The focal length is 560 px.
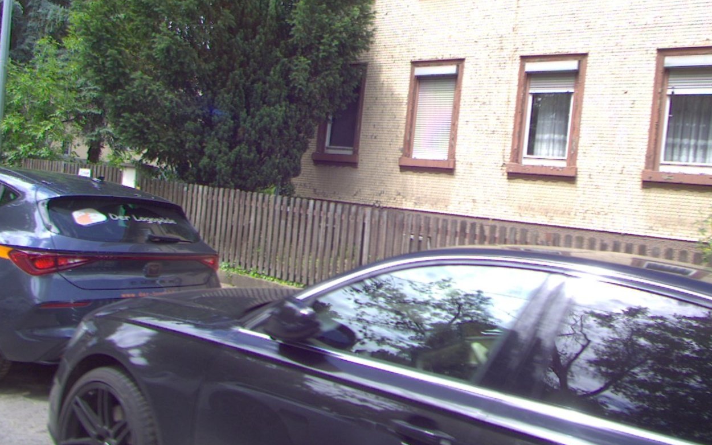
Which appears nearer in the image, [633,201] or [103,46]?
[633,201]

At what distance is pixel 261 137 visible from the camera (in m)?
9.08

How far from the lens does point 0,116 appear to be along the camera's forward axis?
472 inches

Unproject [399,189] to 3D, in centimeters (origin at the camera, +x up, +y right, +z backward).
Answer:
(56, 79, -998)

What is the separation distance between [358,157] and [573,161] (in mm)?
3993

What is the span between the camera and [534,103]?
864 centimetres

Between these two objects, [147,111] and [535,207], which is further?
[147,111]

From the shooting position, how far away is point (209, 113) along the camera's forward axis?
8.87 metres

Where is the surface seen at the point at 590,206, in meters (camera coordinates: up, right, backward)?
(0.23, 3.45, -7.94)

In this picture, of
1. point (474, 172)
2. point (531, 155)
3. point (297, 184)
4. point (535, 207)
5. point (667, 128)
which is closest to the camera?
point (667, 128)

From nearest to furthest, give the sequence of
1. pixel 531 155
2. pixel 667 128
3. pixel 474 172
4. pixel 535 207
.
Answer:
1. pixel 667 128
2. pixel 535 207
3. pixel 474 172
4. pixel 531 155

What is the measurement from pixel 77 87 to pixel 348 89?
6832 millimetres

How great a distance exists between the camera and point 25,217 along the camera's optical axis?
13.3 ft

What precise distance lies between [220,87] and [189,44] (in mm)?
989

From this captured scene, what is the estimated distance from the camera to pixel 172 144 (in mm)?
8912

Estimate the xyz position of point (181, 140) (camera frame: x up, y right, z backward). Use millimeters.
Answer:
(1211, -2645, -8952)

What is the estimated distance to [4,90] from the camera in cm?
1199

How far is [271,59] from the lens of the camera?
364 inches

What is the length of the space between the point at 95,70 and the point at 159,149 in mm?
1372

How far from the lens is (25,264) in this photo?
12.8 ft

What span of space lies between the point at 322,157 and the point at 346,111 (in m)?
1.00

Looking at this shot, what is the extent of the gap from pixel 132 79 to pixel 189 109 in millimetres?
940

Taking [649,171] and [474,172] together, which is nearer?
[649,171]
